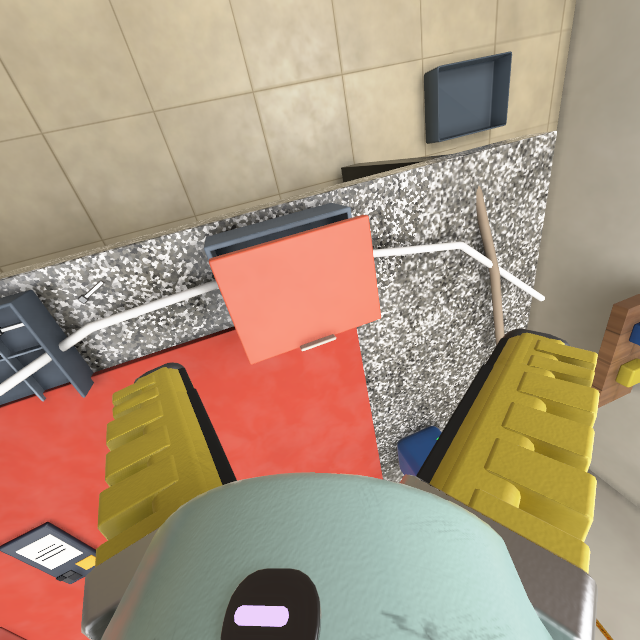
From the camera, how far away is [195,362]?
1.468 ft

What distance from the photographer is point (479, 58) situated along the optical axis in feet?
3.306

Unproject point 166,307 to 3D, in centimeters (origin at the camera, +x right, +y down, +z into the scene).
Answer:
(-21.3, -1.7, 41.6)

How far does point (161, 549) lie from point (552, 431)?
7.4cm

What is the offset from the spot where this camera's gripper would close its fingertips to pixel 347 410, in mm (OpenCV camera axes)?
(47, 154, 469)

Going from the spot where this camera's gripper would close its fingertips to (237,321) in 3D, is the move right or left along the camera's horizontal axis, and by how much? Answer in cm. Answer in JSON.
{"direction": "left", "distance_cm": 9.3}

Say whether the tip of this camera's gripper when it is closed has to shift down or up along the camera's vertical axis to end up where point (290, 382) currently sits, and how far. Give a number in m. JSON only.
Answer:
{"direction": "down", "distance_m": 0.085}

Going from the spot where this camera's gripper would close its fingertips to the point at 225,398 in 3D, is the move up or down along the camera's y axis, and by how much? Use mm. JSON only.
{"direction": "down", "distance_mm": 105}

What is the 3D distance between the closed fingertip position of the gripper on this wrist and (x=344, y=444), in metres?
0.562

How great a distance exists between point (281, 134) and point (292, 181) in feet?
0.477

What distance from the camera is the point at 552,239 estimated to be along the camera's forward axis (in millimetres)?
1469

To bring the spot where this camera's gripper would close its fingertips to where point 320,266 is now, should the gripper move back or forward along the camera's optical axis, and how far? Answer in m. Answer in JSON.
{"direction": "forward", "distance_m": 0.202}

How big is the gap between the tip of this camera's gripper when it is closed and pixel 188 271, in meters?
0.354

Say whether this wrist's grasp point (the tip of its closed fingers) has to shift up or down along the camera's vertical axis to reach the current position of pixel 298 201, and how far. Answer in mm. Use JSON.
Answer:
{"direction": "up", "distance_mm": 186}

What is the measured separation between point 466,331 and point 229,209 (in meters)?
0.853

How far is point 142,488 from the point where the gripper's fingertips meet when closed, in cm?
6.9

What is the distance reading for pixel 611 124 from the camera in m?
1.119

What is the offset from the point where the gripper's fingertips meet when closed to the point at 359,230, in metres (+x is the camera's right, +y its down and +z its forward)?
(0.035, -0.117, 0.198)

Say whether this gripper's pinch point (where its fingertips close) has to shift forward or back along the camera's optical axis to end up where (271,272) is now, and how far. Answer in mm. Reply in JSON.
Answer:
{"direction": "forward", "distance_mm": 189}

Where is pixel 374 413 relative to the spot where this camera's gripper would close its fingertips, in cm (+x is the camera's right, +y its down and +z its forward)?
(10.9, 17.5, 51.7)
